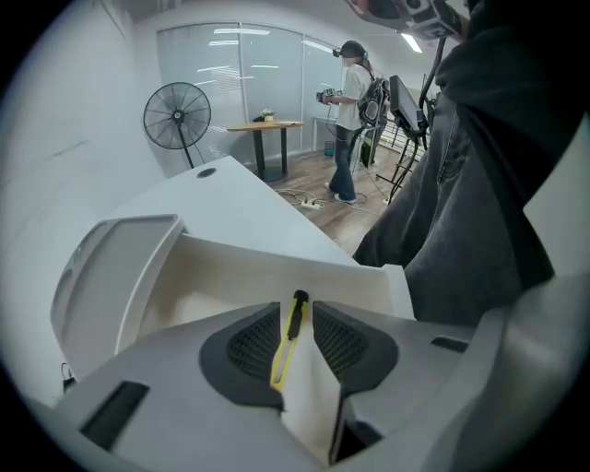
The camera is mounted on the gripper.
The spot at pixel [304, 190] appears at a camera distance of 173.1 cm.
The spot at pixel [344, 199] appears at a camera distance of 155.4 cm.
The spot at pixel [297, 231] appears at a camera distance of 22.3 cm.
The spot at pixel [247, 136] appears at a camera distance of 194.9 cm.
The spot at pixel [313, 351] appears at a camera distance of 11.2 cm.
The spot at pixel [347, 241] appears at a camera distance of 119.5 cm.
